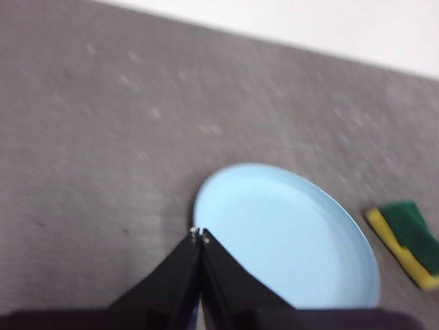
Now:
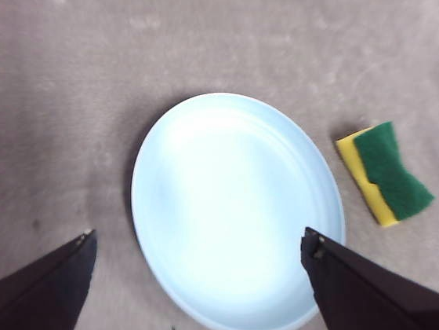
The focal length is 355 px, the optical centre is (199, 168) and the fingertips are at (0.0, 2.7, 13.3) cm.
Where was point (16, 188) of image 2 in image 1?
[115, 208]
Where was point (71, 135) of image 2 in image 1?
[154, 184]
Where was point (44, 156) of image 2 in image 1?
[135, 193]
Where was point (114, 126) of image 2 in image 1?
[184, 182]
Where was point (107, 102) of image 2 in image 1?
[180, 168]
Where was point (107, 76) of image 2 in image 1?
[181, 155]
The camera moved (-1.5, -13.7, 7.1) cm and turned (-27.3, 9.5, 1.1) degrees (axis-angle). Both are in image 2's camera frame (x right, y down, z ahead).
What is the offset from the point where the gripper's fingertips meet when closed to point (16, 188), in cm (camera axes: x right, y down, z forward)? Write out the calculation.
Match in image 1: (115, 208)
Lens distortion: small
Corrected for the turn = (115, 208) rotated by (27.3, -9.5, -1.1) degrees = (40, 32)
Shift in y = 32 - 188 = -156 px
Pixels from centre = 32 - 168 = -136 px
Depth = (focal length * move down - pixels from centre * move ahead) / shift = (355 * (-13.7) - (-136) * 7.1) / (-156) = (-4863.5 - (-965.6)) / (-156) = -3897.9 / (-156) = 25.0 cm
Right of the camera = (x - centre x) * depth / focal length = (16 - 199) * 25.0 / 355 = -12.9 cm
Down from the camera = (y - centre y) * depth / focal length = (188 - 168) * 25.0 / 355 = 1.4 cm
Offset = (right, down, depth) - fingertips = (-12.9, 1.4, 25.0) - (0.0, 2.7, 13.3) = (-12.9, -1.3, 11.7) cm
Between the fingers? no
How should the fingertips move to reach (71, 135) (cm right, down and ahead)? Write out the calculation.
Match in image 1: (154, 184)
Lens distortion: small
Corrected for the turn = (154, 184) rotated by (27.3, -9.5, -1.1) degrees = (82, 3)
Shift in y = 3 - 135 = -132 px
Pixels from centre = 3 - 168 = -165 px
Depth = (focal length * move down - pixels from centre * move ahead) / shift = (355 * (-13.7) - (-165) * 7.1) / (-132) = (-4863.5 - (-1171.5)) / (-132) = -3692 / (-132) = 28.0 cm
Right of the camera = (x - centre x) * depth / focal length = (71 - 199) * 28.0 / 355 = -10.1 cm
Down from the camera = (y - centre y) * depth / focal length = (135 - 168) * 28.0 / 355 = -2.6 cm
Offset = (right, down, depth) - fingertips = (-10.1, -2.6, 28.0) - (0.0, 2.7, 13.3) = (-10.1, -5.3, 14.7) cm
Between the fingers? no
